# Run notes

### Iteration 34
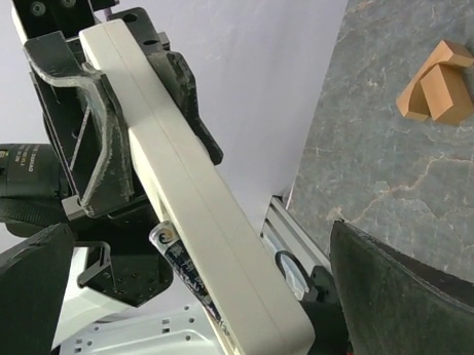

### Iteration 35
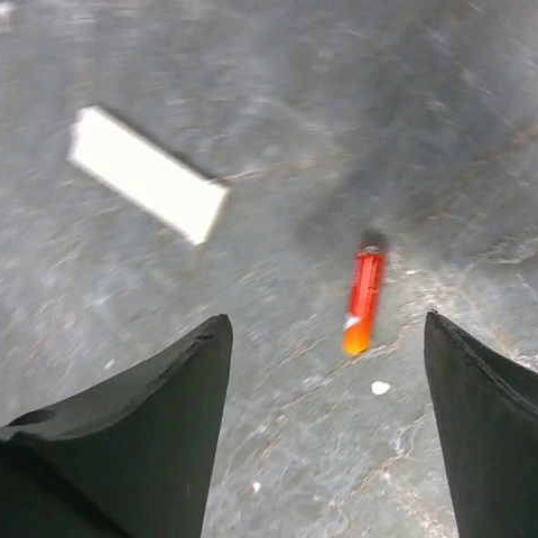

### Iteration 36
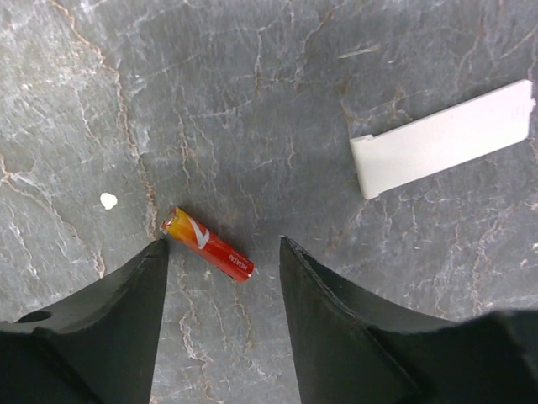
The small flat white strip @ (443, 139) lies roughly 9 centimeters from the fingertips.
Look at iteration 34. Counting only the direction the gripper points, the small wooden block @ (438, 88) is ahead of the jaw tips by 24 centimeters.
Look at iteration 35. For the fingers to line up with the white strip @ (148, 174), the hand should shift 7 centimeters to the left.
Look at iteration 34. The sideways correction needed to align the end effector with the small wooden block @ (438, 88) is 21 centimeters to the right.
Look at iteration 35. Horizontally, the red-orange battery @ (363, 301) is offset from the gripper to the right.
